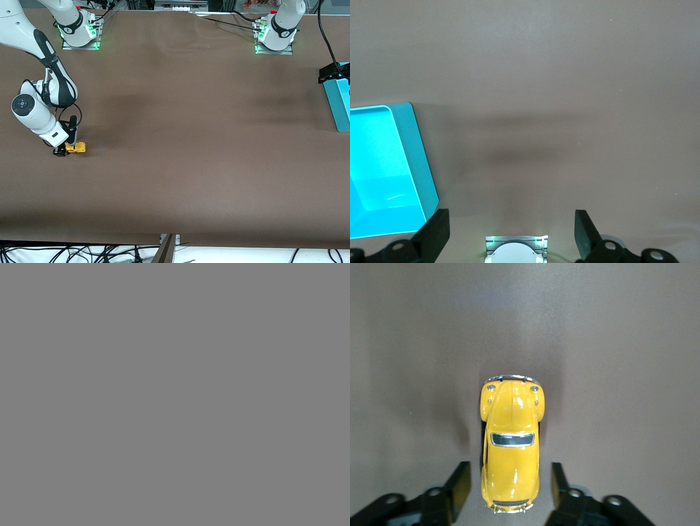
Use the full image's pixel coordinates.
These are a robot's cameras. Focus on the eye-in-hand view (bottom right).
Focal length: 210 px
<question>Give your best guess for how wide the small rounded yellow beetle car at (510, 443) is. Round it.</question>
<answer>4 centimetres</answer>
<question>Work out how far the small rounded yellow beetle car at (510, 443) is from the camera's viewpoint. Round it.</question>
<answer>14 centimetres</answer>
